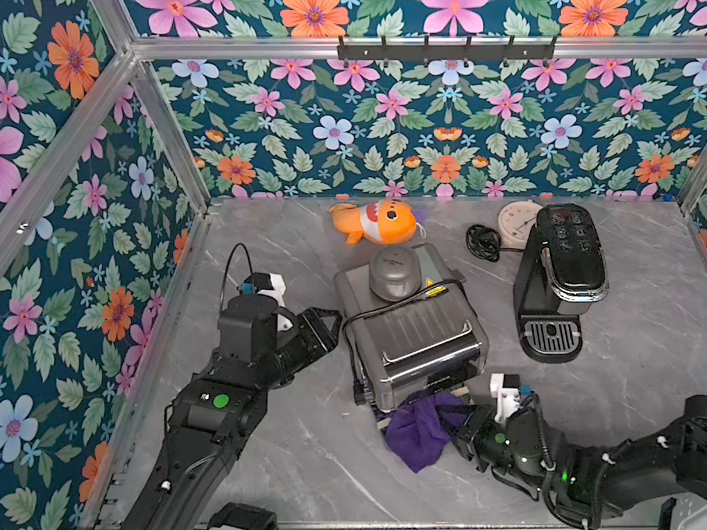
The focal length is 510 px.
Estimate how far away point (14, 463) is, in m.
0.711
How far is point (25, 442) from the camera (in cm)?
73.4
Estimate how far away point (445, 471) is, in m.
0.838
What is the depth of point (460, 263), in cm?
111.0
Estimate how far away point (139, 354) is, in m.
1.021
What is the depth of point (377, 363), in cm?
67.1
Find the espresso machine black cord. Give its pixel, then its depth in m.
(462, 292), 0.761 m
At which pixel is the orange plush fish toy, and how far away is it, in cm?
(387, 222), 106.9 cm
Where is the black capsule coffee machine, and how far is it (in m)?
(560, 266), 0.820 m
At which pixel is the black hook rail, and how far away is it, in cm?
(383, 53), 93.5 cm
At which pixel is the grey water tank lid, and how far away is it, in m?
(395, 270), 0.705 m
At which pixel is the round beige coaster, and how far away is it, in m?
(516, 220), 1.154 m
